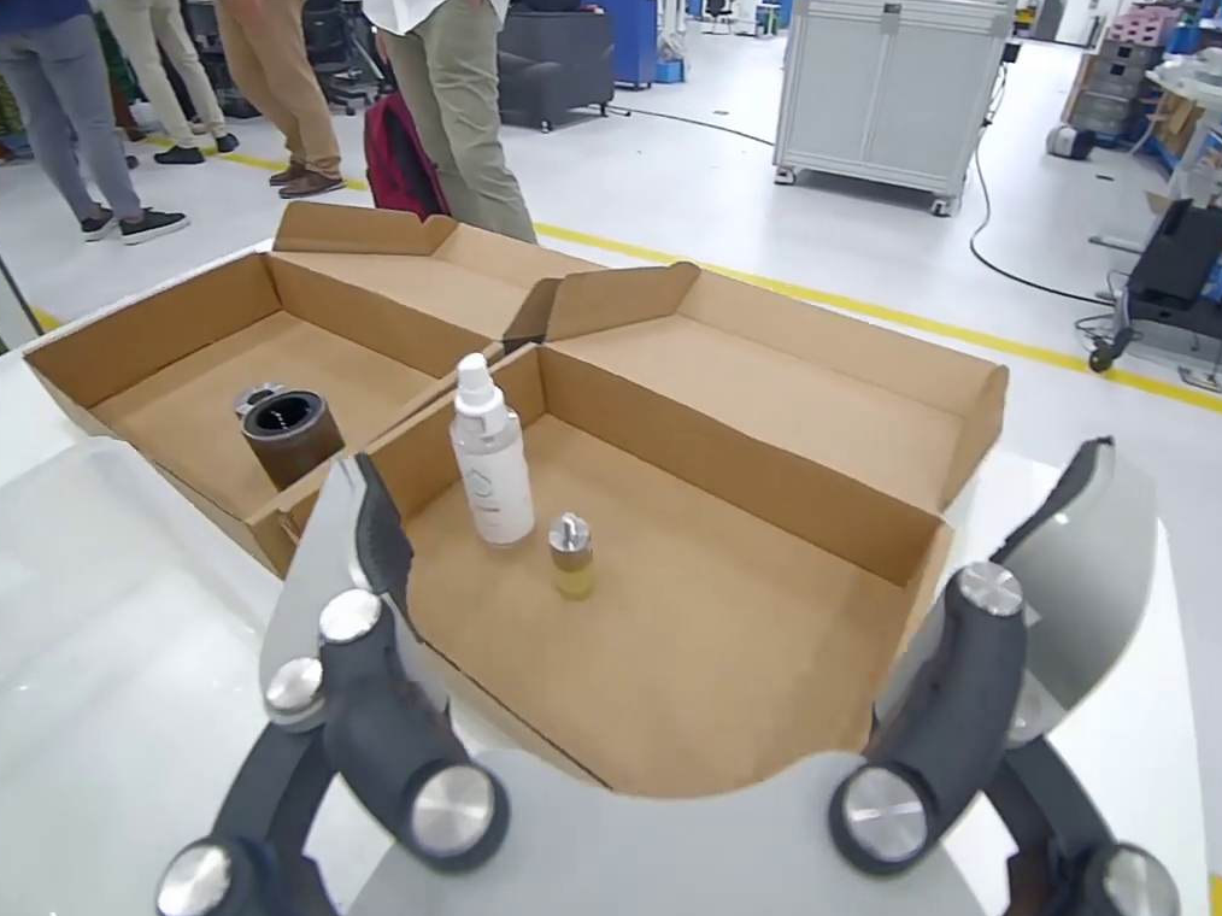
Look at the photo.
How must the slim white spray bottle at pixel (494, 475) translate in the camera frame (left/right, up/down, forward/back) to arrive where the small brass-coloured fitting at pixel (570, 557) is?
45 millimetres right, then 47 millimetres down, then 4 millimetres back
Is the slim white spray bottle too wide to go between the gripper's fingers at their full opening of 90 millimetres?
No
